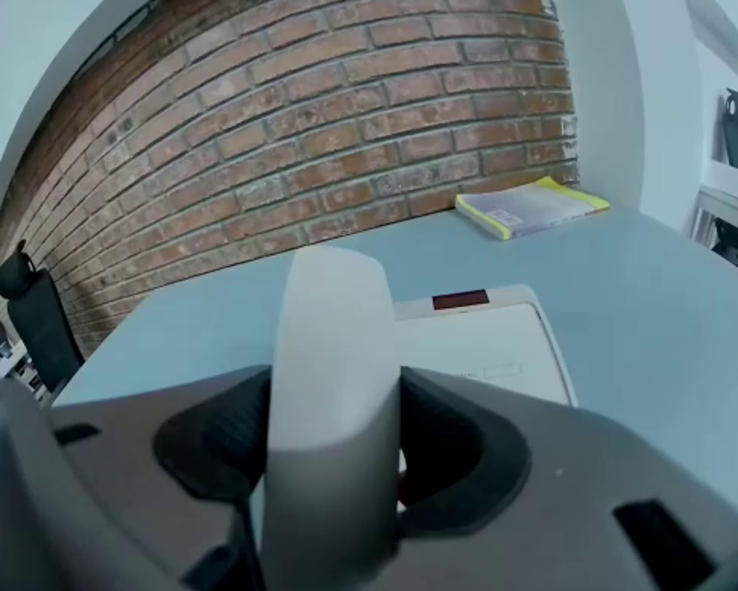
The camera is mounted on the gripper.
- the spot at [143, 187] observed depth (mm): 372
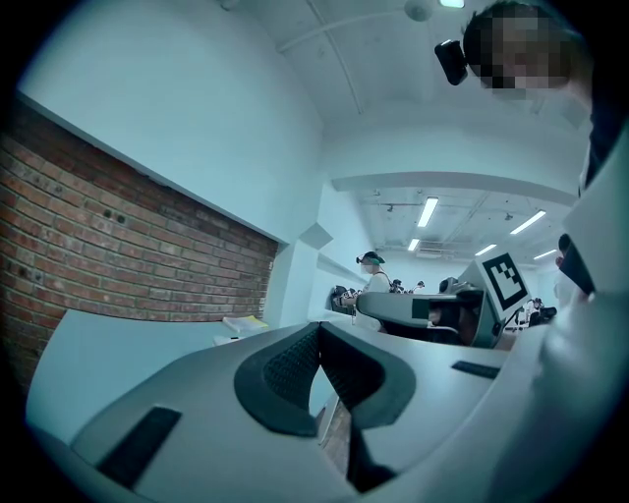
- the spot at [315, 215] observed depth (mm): 1213
